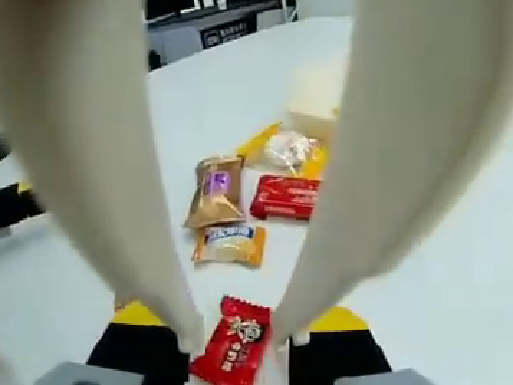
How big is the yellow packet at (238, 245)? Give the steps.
Actual size ~ 3.9 cm
Edge pixels: (198, 243), (264, 247)
Size in the image = sqrt((264 - 198)**2 + (247 - 243)**2) = 66 px
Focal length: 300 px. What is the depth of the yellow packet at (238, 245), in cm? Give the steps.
Depth = focal length * actual size / size in the image = 300 * 3.9 / 66 = 17.7 cm
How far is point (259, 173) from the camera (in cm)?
23.8
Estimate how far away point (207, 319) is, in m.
0.138
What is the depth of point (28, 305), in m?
0.154
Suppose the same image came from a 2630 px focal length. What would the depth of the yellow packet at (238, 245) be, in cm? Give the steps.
Depth = focal length * actual size / size in the image = 2630 * 3.9 / 66 = 155.4 cm
